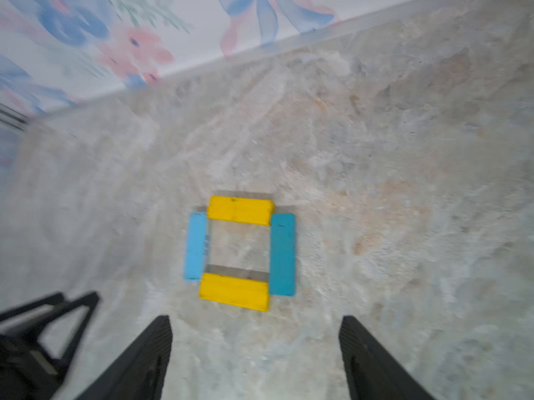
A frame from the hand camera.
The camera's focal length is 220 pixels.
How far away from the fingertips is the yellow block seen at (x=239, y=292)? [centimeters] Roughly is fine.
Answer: 19cm.
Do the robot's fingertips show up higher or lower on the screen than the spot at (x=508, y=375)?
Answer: Higher.
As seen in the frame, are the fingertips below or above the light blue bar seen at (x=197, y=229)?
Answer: Below.
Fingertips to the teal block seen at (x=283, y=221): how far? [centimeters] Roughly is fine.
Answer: 19cm.
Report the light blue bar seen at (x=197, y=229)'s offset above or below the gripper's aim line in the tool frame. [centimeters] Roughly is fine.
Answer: Down 9cm.
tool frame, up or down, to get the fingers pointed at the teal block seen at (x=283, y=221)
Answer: Down.
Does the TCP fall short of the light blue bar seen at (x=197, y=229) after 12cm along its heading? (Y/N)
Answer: Y.
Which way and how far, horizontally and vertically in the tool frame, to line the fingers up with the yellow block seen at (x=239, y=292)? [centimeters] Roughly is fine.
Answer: Left 2cm; down 13cm.
